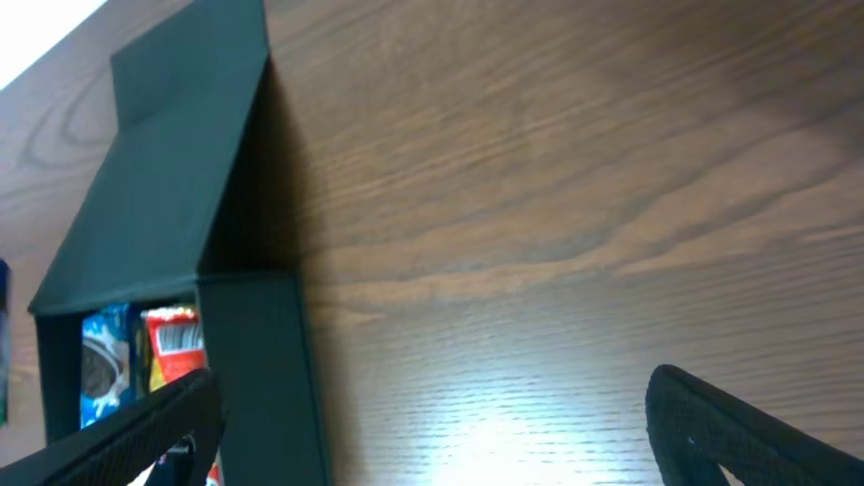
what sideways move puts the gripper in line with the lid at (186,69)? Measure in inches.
8 inches to the left

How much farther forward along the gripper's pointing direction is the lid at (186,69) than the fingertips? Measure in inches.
about 13 inches

